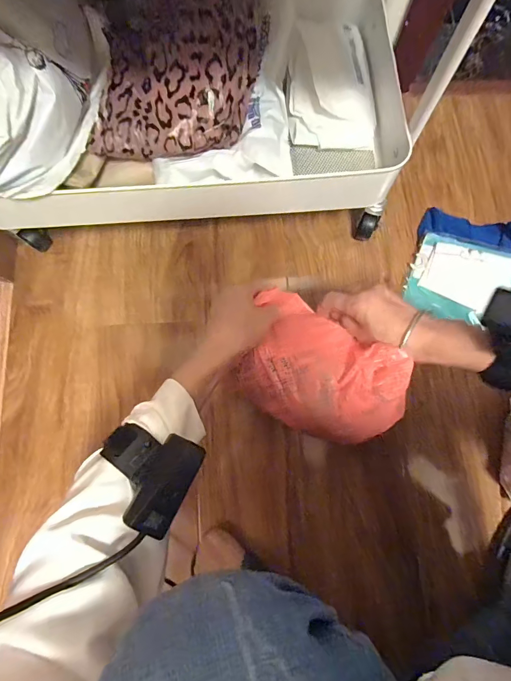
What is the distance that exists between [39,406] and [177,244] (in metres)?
0.323

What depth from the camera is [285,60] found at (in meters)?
0.486

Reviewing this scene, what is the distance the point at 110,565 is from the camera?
0.818 ft

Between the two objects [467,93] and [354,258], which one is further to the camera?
[467,93]

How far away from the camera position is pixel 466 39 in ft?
1.020

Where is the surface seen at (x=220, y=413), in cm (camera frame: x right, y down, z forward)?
(-5.2, 11.0, 54.3)

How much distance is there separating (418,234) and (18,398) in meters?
0.672

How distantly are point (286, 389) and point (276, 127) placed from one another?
0.308 metres

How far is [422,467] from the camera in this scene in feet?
1.769

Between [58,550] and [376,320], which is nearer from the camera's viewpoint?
[58,550]

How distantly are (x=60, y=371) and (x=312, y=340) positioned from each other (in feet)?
1.290

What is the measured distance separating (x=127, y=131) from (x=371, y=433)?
415 millimetres

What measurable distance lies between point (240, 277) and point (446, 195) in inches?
15.05

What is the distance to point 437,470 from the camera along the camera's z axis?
53.4 cm

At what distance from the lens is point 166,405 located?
0.311 meters

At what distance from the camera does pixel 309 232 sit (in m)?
0.594

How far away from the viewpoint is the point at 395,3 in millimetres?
437

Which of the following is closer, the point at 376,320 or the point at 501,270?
the point at 376,320

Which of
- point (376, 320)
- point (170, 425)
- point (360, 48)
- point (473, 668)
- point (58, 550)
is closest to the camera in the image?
point (473, 668)

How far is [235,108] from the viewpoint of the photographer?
1.339 feet

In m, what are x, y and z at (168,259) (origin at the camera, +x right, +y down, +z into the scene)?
(-0.143, -0.132, 0.590)

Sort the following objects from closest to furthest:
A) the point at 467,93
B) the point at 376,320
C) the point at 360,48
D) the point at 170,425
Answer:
the point at 170,425, the point at 376,320, the point at 360,48, the point at 467,93

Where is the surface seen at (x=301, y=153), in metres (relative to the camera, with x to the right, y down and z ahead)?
(0.063, -0.258, 0.498)
